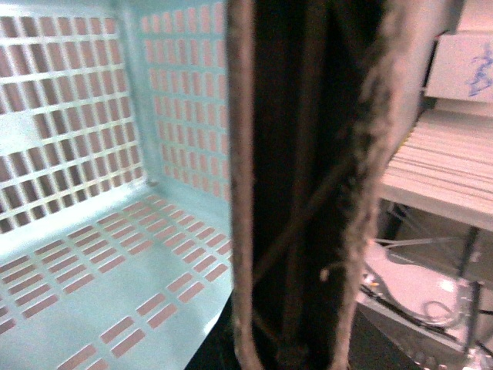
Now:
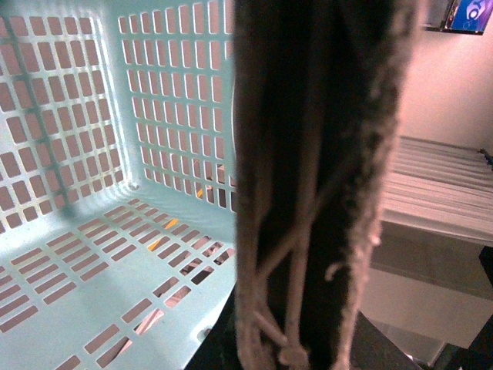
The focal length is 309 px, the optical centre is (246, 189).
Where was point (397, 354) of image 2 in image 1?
on the gripper
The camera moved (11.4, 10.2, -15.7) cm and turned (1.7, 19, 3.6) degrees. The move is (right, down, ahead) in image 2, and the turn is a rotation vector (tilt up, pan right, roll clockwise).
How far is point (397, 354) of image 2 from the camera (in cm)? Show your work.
Same point in image 1: it moves with the camera, so can't triangulate
Depth by eye ≈ 5.8 cm
